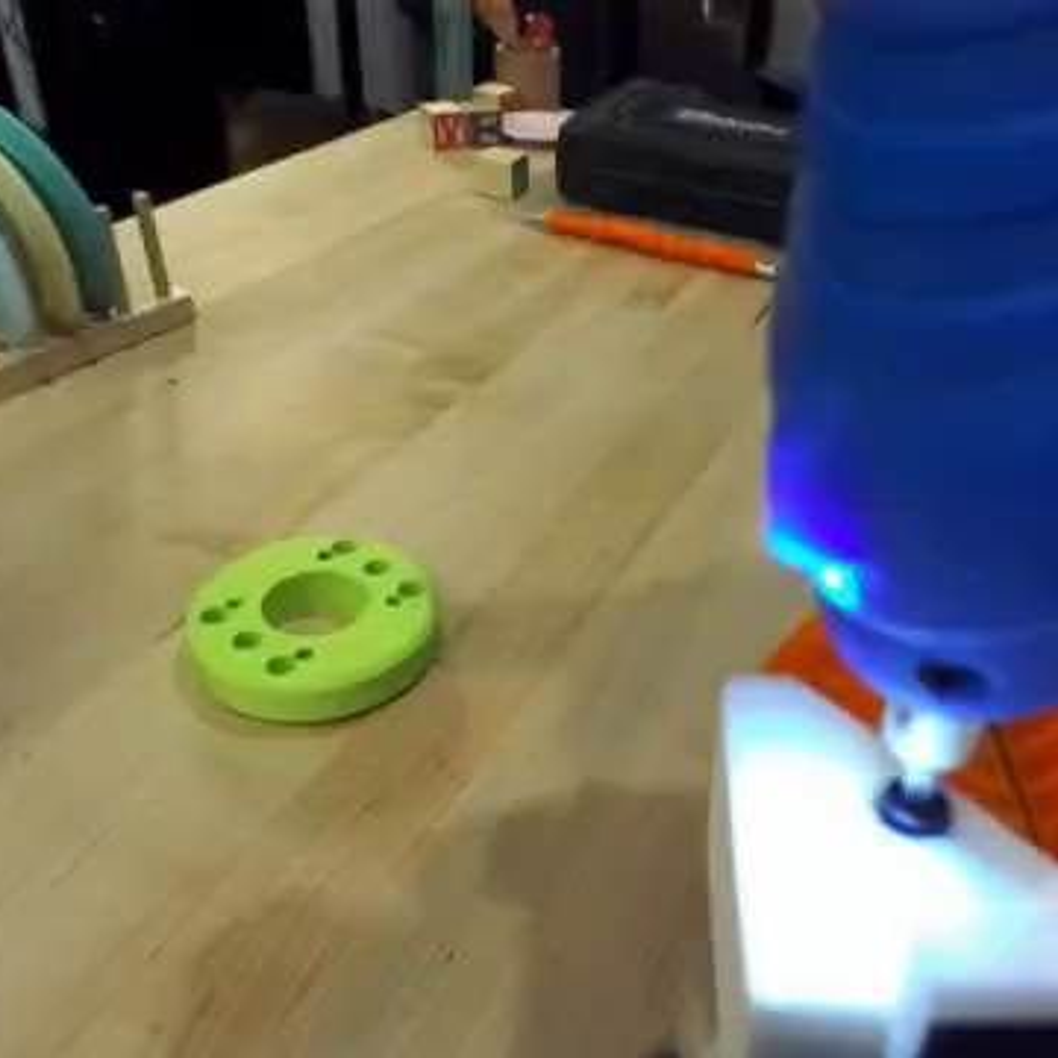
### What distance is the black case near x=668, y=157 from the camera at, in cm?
About 77 centimetres.

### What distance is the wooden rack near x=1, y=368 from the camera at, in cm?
About 52 centimetres.

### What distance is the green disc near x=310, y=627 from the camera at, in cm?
About 40 centimetres.

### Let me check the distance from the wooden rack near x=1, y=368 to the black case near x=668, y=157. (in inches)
About 18 inches.

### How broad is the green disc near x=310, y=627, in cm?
8 centimetres, roughly.

